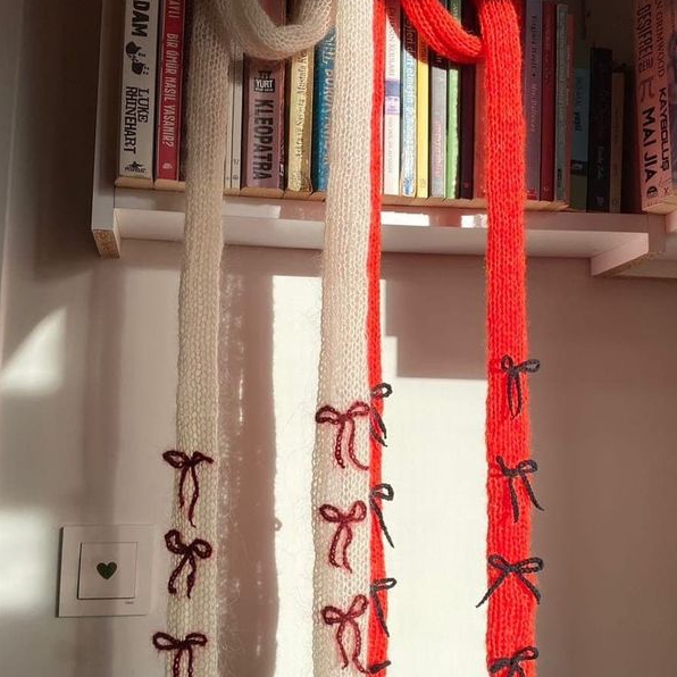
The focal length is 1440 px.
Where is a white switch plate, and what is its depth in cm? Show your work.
Position in the image: (100, 573)
Edges: (58, 604), (156, 534)
Apparent size = √((156 - 58)² + (604 - 534)²) = 120 px
Actual size ≈ 10.7 cm
Distance = focal length · actual size / apparent size = 1440 · 10.7 / 120 = 128.4 cm
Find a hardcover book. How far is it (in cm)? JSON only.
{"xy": [140, 63], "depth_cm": 118.6}
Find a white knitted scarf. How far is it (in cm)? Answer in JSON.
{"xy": [339, 339], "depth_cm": 117.5}
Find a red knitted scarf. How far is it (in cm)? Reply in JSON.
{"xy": [498, 287], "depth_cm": 120.0}
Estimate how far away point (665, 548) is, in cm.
137.8
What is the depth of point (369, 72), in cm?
118.6
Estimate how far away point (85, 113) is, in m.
1.334
